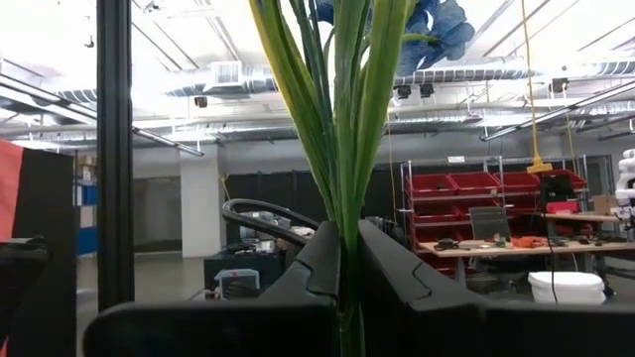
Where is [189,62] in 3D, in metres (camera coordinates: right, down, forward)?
(-1.556, -1.408, 3.811)

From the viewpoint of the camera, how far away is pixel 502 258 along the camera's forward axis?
127.69 inches

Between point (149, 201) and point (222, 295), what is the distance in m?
3.411

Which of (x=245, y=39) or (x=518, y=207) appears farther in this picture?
(x=518, y=207)

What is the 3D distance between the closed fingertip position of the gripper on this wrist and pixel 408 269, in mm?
38

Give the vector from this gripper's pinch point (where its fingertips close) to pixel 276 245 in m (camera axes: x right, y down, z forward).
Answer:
(-0.358, 0.507, 2.495)

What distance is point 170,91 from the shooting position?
148.27 inches

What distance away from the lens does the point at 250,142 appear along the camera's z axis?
4984 millimetres

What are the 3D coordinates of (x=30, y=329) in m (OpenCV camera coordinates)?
(-1.886, 0.973, 2.075)

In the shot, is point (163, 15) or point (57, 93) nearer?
point (163, 15)

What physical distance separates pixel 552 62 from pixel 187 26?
415.4cm

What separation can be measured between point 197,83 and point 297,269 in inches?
161.37

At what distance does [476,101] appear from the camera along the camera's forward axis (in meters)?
4.584

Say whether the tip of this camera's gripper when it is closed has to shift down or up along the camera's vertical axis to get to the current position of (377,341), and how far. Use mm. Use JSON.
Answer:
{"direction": "down", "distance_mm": 20}

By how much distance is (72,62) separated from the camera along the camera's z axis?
3277mm

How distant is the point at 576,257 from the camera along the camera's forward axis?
2.995 m

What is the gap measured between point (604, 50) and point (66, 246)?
5.904 meters

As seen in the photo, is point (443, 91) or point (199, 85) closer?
point (199, 85)

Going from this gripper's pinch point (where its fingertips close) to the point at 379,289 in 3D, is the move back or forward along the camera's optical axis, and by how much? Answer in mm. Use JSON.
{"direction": "back", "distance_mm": 35}

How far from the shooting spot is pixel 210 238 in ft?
16.649

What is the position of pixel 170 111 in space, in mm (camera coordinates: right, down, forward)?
(-2142, -994, 4588)

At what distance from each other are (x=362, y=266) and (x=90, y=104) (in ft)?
14.090

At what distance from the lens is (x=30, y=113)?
3619 mm

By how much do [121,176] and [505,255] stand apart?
10.128ft

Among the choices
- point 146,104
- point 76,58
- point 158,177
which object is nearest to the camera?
point 76,58

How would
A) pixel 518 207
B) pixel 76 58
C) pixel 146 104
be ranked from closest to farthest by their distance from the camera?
pixel 76 58 < pixel 518 207 < pixel 146 104

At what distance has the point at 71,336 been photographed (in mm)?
2424
